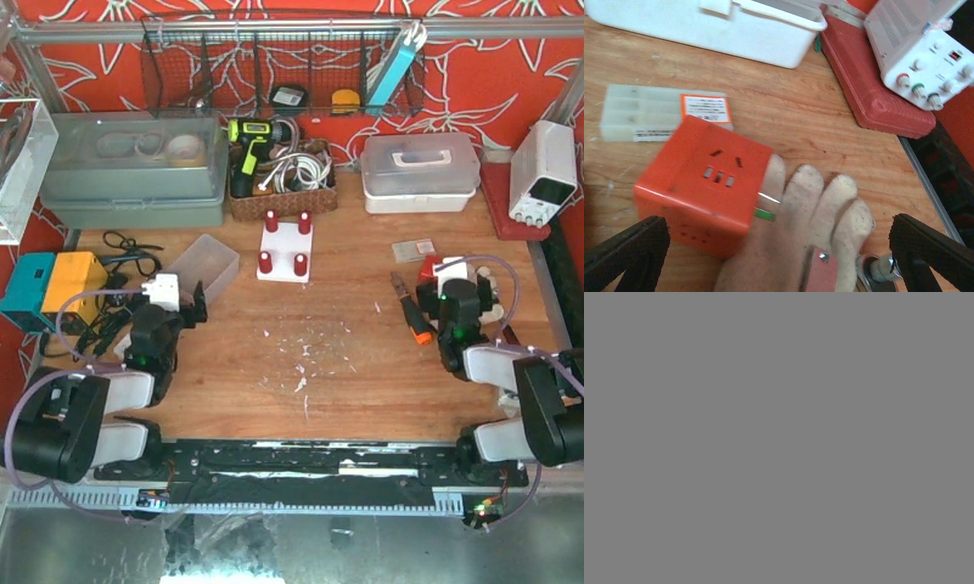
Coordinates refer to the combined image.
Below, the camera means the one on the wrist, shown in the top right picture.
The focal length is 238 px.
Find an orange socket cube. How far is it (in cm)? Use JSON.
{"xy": [700, 189], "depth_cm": 11.9}
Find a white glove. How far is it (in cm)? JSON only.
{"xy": [816, 219], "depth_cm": 19.0}
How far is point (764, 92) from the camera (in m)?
0.28
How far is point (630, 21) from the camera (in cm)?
25.1
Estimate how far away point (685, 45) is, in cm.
28.4
